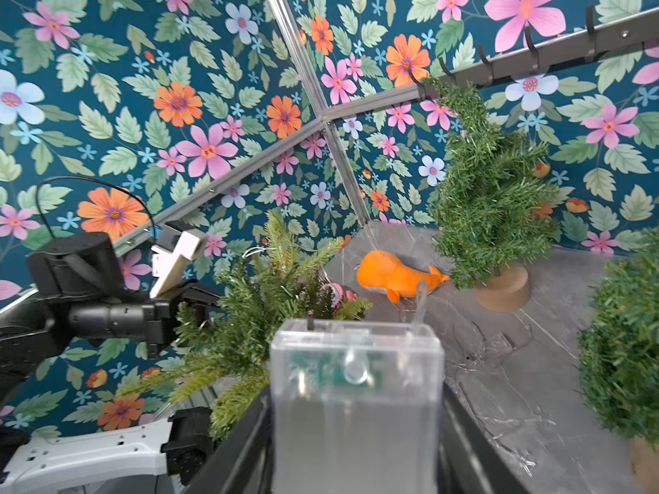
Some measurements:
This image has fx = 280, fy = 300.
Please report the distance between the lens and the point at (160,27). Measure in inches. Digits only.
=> 25.5
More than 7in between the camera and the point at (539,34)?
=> Yes.
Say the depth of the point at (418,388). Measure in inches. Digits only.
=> 2.9
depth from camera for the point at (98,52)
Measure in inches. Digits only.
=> 23.4
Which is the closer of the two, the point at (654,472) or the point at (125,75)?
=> point at (654,472)
